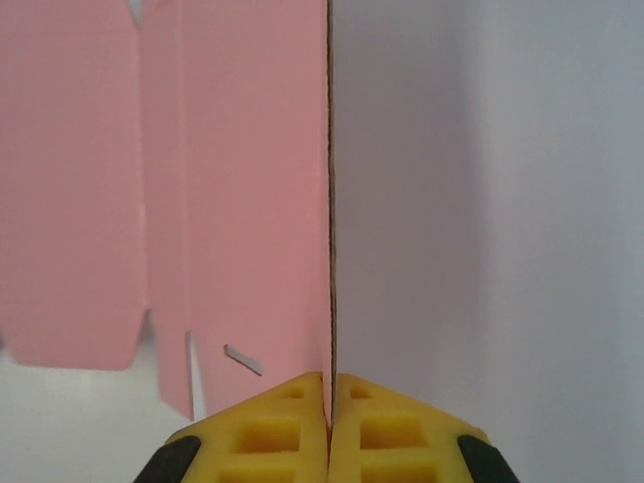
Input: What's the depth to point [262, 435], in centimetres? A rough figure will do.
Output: 7 cm
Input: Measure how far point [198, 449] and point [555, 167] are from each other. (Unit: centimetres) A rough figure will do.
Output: 31 cm
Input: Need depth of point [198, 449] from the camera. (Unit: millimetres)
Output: 60 mm
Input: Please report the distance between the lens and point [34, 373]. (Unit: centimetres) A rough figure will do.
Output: 23 cm
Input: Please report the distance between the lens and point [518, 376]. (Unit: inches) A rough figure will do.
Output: 11 in
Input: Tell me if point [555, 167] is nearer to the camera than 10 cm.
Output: no
